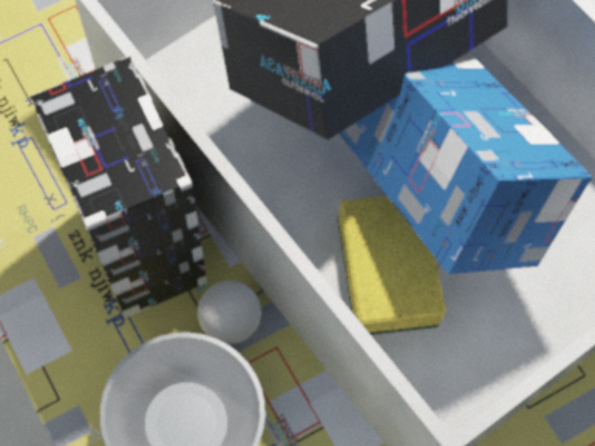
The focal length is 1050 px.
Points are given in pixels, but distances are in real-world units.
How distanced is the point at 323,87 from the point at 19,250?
0.270 meters

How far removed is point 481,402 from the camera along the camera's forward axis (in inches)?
27.69

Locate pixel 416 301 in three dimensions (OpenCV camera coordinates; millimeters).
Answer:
(79, 52, 696)

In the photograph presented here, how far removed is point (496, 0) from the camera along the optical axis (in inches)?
26.91

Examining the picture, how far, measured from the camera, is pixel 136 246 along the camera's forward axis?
0.619 m

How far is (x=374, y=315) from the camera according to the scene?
69.2cm

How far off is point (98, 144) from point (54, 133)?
26mm

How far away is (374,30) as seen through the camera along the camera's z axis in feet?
2.018

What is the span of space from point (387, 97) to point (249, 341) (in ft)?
0.636

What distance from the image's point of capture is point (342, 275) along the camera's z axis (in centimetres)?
73.5

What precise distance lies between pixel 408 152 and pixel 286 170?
0.137m

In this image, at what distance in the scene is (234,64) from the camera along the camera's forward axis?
2.176 feet

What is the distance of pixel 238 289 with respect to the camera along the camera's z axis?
0.691 meters

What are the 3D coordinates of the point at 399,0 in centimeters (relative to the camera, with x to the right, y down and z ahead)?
(5.9, -12.9, 61.9)

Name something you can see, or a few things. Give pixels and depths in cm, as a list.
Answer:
- box (363,16): 60.6 cm
- bowl (183,414): 69.2 cm
